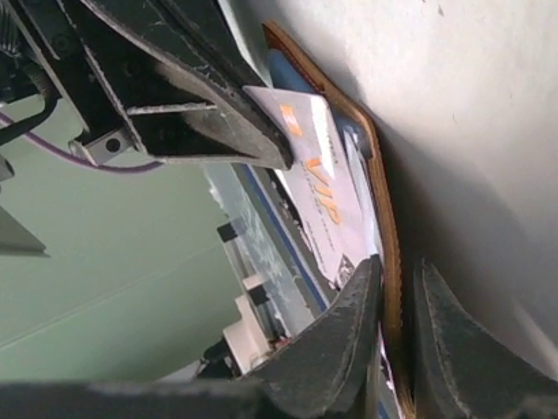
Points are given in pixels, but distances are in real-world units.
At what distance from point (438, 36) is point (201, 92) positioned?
12.7cm

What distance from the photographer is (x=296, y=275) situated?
0.438 meters

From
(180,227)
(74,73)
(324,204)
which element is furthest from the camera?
(180,227)

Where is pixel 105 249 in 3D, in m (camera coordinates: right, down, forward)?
(-0.448, 0.105, 1.698)

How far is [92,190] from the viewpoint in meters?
1.604

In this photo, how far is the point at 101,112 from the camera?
26.5 cm

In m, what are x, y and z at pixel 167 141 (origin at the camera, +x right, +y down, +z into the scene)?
(-0.045, -0.028, 0.259)

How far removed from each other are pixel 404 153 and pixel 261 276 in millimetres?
728

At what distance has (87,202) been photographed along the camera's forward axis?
1616mm

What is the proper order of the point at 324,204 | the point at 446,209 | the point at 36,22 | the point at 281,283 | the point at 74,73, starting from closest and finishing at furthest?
the point at 446,209 → the point at 324,204 → the point at 36,22 → the point at 74,73 → the point at 281,283

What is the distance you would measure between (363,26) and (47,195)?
1536mm

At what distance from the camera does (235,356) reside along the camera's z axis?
1166mm

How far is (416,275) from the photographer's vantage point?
125mm

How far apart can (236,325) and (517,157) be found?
3.683 ft

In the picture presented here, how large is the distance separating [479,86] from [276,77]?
0.129 metres

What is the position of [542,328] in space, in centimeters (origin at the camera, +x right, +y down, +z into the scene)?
(5.8, 2.6, 12.2)

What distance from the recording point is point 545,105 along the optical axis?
0.289 ft

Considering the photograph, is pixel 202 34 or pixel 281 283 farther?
pixel 281 283

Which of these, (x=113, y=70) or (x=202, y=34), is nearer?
(x=202, y=34)

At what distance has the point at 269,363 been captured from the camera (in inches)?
3.33

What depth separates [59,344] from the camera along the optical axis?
1.794 meters

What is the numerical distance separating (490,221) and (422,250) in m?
0.053
